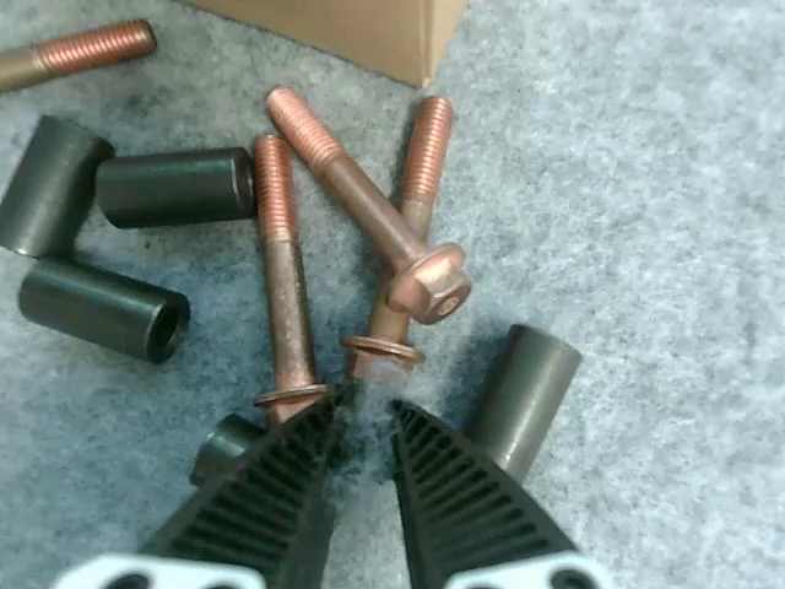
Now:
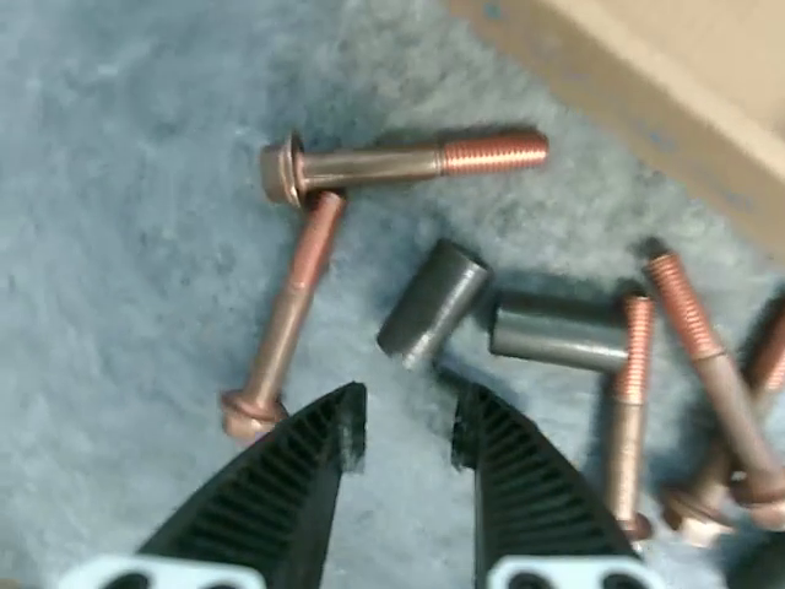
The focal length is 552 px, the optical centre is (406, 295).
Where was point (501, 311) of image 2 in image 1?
[101, 163]
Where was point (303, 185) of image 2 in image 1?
out of view
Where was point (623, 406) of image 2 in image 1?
[269, 247]
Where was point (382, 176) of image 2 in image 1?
out of view
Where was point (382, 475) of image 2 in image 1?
[33, 426]
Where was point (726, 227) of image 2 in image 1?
[343, 67]
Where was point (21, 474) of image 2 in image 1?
out of view
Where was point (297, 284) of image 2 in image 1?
out of view
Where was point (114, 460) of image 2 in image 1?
out of view
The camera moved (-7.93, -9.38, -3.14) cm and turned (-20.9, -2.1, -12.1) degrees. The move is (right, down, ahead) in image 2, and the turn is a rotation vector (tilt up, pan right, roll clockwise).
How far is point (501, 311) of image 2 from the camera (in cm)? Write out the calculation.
In image 1: (101, 163)
Lens distortion: small
Without the rotation = (101, 163) rotated by (20.9, 2.1, 12.1) degrees = (133, -152)
Parallax in y = -152 − 311 = -463 px
Pixels from centre = -152 − 295 = -447 px
Depth = (focal length × move down − pixels from centre × move ahead) / parallax = (552 × (-9.38) − (-447) × (-3.14)) / (-463) = (-5177.76 − 1403.58) / (-463) = -6581.34 / (-463) = 14.2 cm
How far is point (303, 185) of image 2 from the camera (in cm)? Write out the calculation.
In image 1: out of view, so can't triangulate
Depth by eye ≈ 14.7 cm
